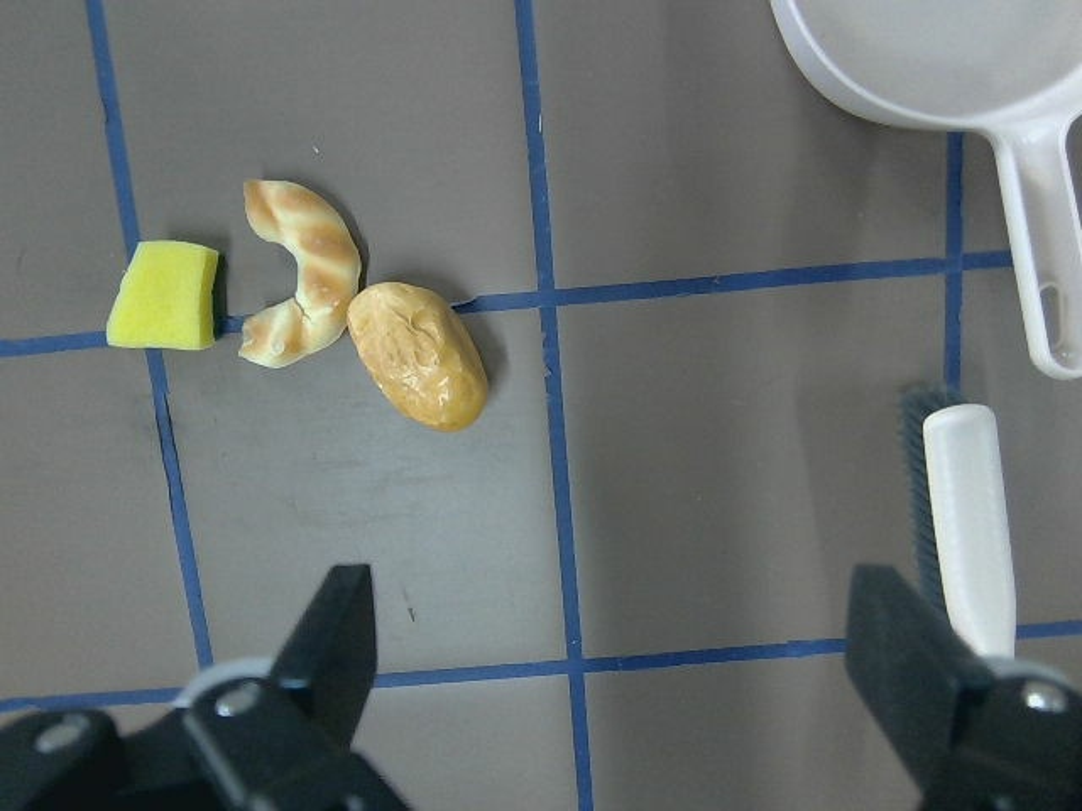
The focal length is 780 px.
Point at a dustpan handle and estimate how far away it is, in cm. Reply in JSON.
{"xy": [1032, 152], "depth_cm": 43.2}
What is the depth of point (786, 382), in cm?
47.0
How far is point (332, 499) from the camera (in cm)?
48.0
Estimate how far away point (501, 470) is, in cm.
47.7
